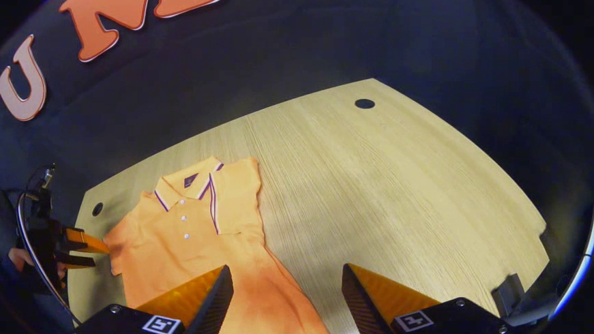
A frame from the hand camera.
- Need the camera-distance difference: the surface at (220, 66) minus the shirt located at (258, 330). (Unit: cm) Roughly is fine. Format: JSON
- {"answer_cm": 24}
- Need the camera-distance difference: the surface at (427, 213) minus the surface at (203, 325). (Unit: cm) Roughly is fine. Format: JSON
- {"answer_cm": 21}
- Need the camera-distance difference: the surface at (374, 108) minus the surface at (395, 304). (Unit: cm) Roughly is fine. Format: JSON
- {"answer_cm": 43}
